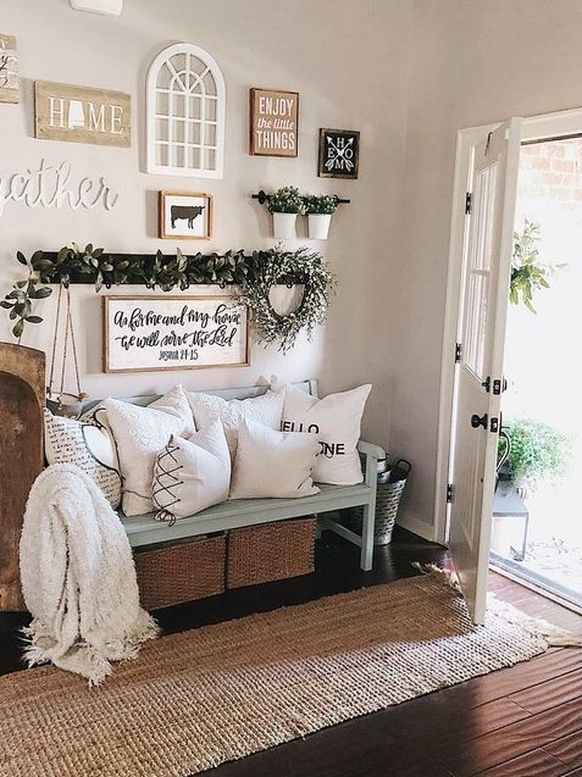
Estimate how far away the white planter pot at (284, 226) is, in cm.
384.6
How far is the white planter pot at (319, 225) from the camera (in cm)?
392.2
